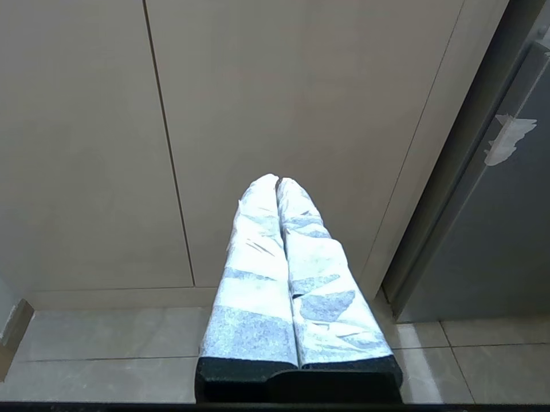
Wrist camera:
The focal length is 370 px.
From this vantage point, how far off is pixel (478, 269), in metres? 0.936 m
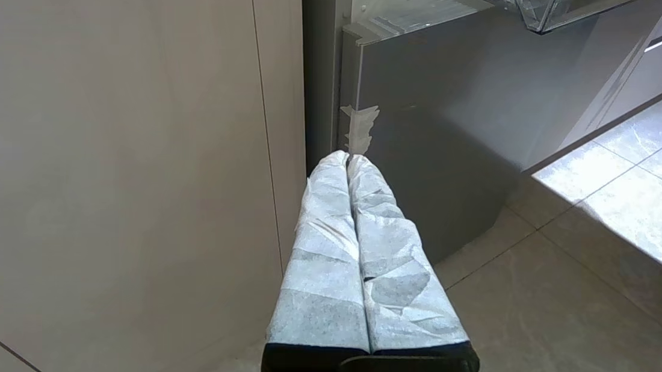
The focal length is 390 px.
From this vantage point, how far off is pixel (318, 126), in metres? 0.649 m
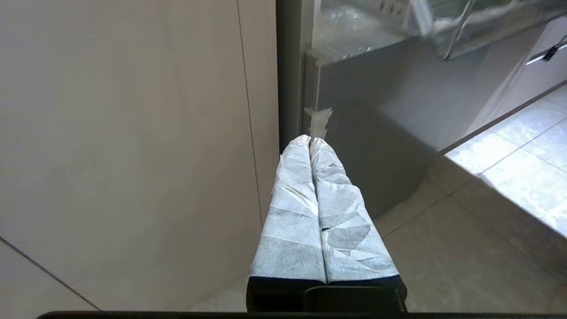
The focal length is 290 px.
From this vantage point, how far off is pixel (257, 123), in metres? 0.615 m
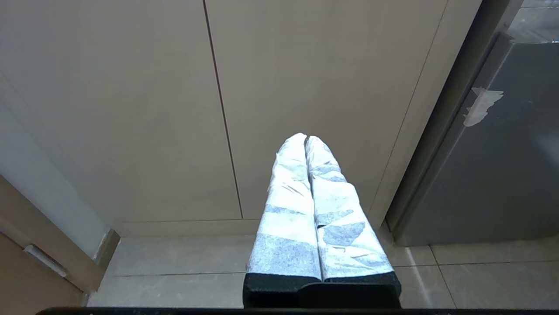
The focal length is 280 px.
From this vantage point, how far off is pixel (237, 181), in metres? 0.923 m
